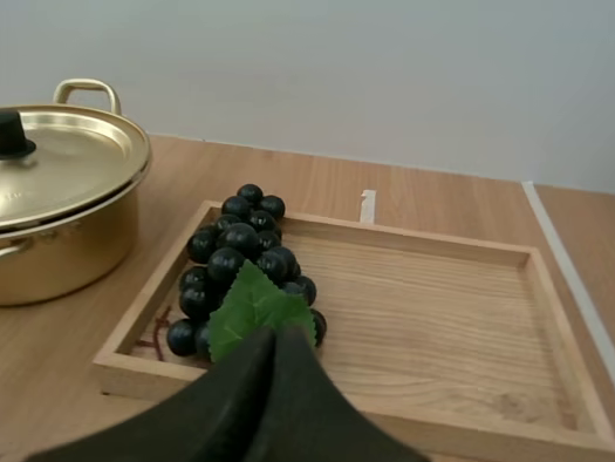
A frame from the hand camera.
Input: What's the depth to the wooden tray seen at x=445, y=324? I need it in centimeters. Return JSON.
Output: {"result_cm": 28.9}
Input: Which would the camera see as farther away: the spot at x=156, y=47 or the spot at x=455, y=376? Return JSON.
Output: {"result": "spot at x=156, y=47"}
Input: Of the two, the black knob seen at x=4, y=133 and the spot at x=26, y=116, which is closest to the camera? Return JSON.
Output: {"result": "black knob seen at x=4, y=133"}
Input: What distance is the gold pot seen at x=34, y=208 from the camera at? I need it in centimeters. Return JSON.
Output: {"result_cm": 26.3}
